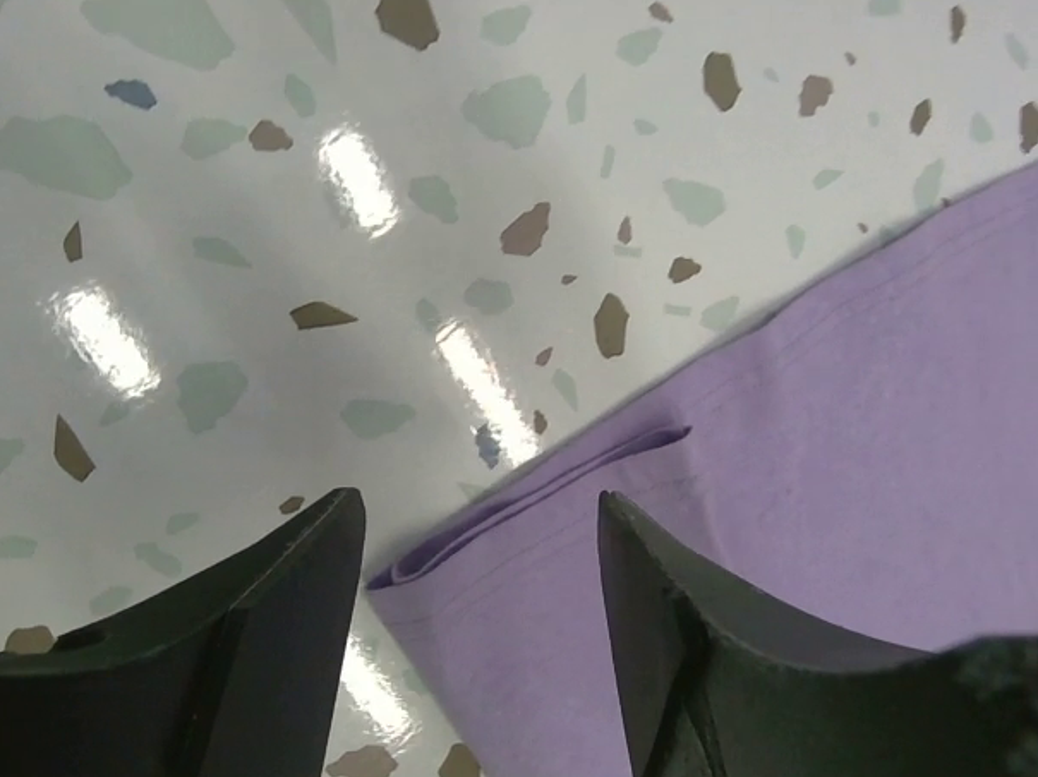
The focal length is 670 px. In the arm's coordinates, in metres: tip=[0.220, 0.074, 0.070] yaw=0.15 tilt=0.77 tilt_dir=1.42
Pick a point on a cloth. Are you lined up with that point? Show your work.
Cloth: pixel (860, 465)
Spot straight below the gripper: (427, 448)
Offset right in the picture ~ 0.173 m
Offset up in the picture ~ -0.016 m
Picture right, in the arm's axes = (cos(yaw), sin(yaw)) = (cos(0.15), sin(0.15)) = (0.989, 0.149)
Picture up, in the arm's axes = (-sin(yaw), cos(yaw)) = (-0.149, 0.989)
Move = offset right * picture right + offset up * picture up = 0.173 * (0.989, 0.149) + (-0.016) * (-0.149, 0.989) = (0.173, 0.010) m
New position = tip + move = (0.220, 0.074) + (0.173, 0.010) = (0.393, 0.084) m
Distance to move = sqrt(0.173**2 + 0.010**2) = 0.173 m
Lined up (within 0.02 m)? 0.173 >= 0.02, so no
